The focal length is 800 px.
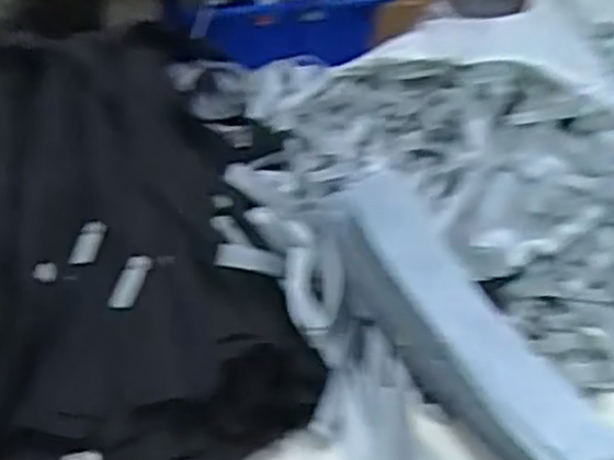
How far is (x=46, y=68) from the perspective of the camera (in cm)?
68.6

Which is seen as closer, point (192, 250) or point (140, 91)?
point (192, 250)

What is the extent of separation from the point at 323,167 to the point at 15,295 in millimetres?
239

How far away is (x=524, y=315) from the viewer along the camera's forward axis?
21.55 inches

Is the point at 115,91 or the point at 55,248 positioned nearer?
the point at 55,248

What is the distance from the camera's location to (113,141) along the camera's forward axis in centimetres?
60.0

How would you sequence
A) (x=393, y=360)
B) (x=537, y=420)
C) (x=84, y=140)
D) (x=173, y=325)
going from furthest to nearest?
1. (x=84, y=140)
2. (x=393, y=360)
3. (x=173, y=325)
4. (x=537, y=420)

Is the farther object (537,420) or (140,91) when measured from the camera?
(140,91)

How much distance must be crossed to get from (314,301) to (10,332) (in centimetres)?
18.8

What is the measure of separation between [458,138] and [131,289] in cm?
29.9

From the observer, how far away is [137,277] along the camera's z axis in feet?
1.63

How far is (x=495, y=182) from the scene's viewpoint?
63.0cm

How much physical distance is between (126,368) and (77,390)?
0.03 meters

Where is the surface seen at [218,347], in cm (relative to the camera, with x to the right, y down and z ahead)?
(-4.9, 6.5, 44.0)

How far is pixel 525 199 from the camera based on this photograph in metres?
0.62

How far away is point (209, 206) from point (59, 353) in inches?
5.29

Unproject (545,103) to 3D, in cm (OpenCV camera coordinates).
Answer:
(19.7, -10.5, 67.2)

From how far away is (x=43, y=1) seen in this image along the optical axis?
64.91 inches

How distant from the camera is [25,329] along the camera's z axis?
0.47 meters

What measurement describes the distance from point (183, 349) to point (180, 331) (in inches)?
0.59

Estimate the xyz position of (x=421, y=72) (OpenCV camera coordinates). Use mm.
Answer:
(106, -146, 749)

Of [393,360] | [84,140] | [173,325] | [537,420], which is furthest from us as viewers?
[84,140]

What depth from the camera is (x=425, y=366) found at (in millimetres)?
484
